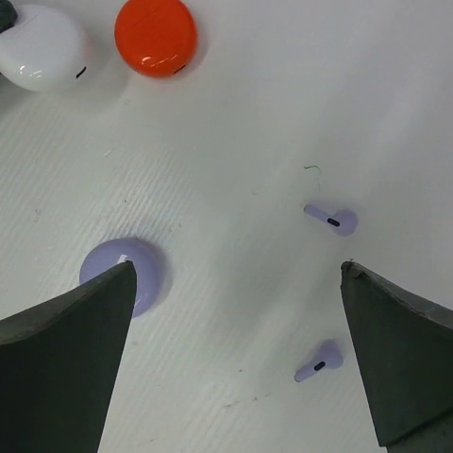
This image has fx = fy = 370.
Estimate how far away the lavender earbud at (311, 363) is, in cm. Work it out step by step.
Real size ≈ 3.1 cm
Edge pixels: (295, 372), (339, 350)
Apparent size = sqrt((339 - 295)^2 + (372 - 350)^2) = 49 px
Depth = focal length * real size / apparent size = 370 * 3.1 / 49 = 23.4 cm
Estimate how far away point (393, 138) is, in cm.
23.0
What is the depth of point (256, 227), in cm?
23.2
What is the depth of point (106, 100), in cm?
23.2
